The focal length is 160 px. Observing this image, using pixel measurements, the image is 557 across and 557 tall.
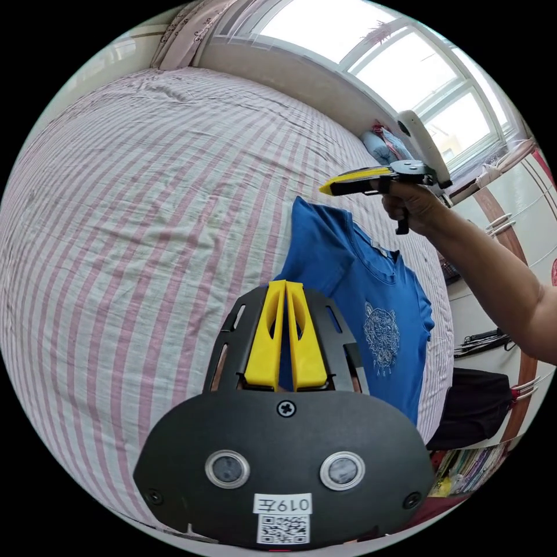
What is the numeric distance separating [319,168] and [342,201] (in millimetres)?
132

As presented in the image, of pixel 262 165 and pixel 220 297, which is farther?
pixel 262 165

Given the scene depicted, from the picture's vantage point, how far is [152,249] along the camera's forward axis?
0.574 ft

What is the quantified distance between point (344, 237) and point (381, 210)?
0.35m

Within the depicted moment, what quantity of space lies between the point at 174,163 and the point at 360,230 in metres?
0.45

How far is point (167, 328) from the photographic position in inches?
6.34

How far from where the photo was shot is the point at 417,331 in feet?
1.28

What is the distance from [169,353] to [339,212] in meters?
0.41

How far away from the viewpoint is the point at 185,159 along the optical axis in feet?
0.75

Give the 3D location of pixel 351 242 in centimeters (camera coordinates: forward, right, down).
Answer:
(34.5, 15.9, -8.9)

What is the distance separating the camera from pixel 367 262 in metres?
0.35

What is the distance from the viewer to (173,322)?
167mm

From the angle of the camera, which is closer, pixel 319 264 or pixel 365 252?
pixel 319 264

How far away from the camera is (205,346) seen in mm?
175

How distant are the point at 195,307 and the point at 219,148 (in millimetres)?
339

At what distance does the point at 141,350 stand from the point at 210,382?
0.507ft

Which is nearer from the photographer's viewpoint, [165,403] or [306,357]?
[306,357]

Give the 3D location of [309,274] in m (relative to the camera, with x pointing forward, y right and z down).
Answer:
(0.261, 0.046, -0.013)

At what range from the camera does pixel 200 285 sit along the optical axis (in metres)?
0.20

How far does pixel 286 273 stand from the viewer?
240 mm

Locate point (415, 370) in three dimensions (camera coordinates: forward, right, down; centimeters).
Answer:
(33.8, 39.7, 26.0)

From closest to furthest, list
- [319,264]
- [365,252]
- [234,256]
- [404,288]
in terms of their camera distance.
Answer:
[234,256]
[319,264]
[365,252]
[404,288]

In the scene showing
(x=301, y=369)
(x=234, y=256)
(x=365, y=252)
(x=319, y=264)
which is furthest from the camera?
(x=365, y=252)
